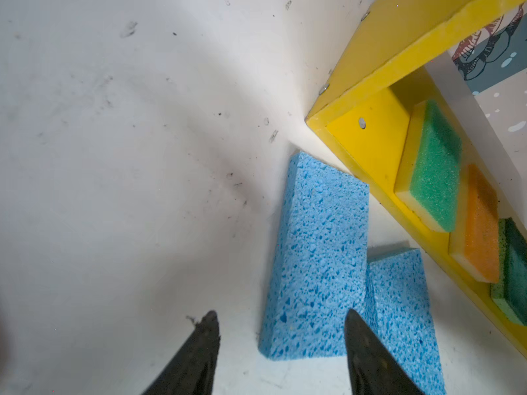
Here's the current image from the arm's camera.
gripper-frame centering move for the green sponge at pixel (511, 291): Right: 28.9 cm, then down: 13.8 cm.
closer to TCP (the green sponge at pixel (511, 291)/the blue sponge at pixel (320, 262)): The blue sponge.
